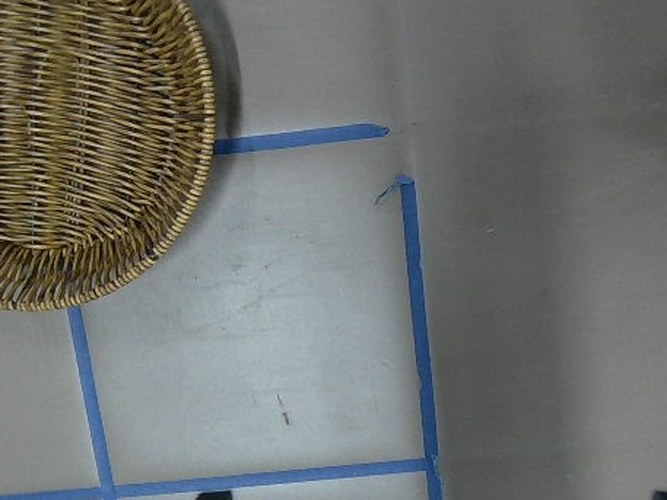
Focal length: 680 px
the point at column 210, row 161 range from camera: 42.3cm
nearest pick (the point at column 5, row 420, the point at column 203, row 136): The point at column 203, row 136
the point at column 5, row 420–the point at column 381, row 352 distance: 27.5cm
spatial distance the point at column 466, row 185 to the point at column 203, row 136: 17.1cm
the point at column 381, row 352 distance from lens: 46.6cm
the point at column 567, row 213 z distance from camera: 44.4cm
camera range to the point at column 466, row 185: 44.7cm
